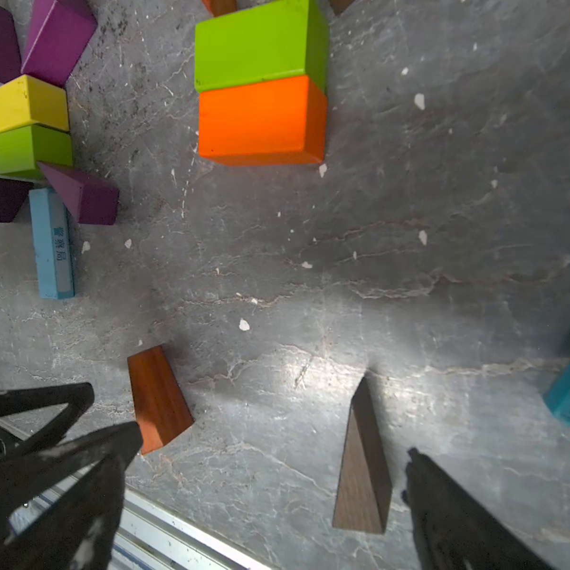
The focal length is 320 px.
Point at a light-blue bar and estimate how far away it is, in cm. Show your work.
Location: (53, 242)
Endpoints: (33, 245), (70, 241)
Apparent size = sqrt((70 - 33)^2 + (245 - 241)^2) = 37 px
Physical size ≈ 3.1 cm
Depth = focal length * physical size / apparent size = 320 * 3.1 / 37 = 26.8 cm
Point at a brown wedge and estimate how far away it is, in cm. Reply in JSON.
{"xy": [362, 474], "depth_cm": 14.6}
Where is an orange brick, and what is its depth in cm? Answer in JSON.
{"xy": [260, 120], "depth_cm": 14.9}
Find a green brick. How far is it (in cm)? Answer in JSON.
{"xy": [260, 43], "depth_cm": 14.4}
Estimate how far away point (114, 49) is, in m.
0.22
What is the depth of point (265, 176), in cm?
18.4
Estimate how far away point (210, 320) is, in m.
0.21
